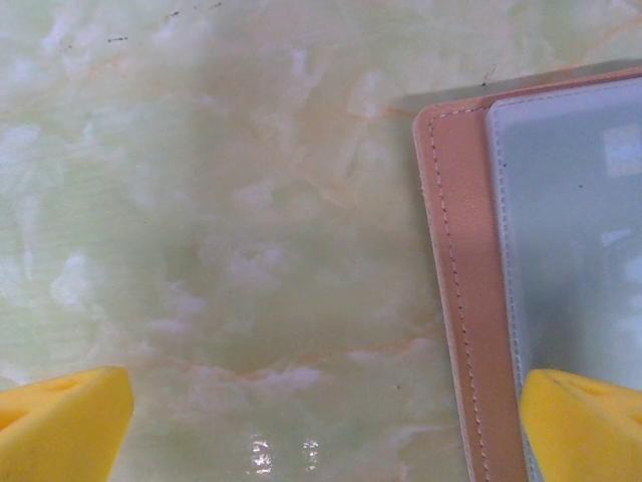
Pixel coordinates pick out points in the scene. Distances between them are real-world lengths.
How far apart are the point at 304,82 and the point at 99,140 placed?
0.057 m

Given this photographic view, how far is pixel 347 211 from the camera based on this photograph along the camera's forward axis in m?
0.101

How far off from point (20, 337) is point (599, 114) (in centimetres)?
15.7

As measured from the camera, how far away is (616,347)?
91mm

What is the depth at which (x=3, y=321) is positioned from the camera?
107mm

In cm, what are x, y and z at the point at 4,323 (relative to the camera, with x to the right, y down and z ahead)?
(-8.7, 2.3, 10.7)

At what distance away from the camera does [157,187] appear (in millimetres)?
104

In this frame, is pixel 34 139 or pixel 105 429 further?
pixel 34 139

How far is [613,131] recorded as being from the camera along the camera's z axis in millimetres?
89

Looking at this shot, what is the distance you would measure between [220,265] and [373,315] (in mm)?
42

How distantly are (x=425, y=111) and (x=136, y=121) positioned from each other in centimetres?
7.6

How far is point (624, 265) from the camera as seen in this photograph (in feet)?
0.294

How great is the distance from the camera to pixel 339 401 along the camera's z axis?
0.334ft

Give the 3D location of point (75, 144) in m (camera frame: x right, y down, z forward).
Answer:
(-0.066, -0.026, 0.106)

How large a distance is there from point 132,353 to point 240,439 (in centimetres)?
3.7

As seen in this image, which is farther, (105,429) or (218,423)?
(218,423)

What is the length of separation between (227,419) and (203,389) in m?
0.010

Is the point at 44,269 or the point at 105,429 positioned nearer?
the point at 105,429

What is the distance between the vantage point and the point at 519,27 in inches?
3.88

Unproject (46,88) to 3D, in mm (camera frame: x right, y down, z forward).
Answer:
(-75, -41, 106)

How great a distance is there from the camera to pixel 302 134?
102 millimetres
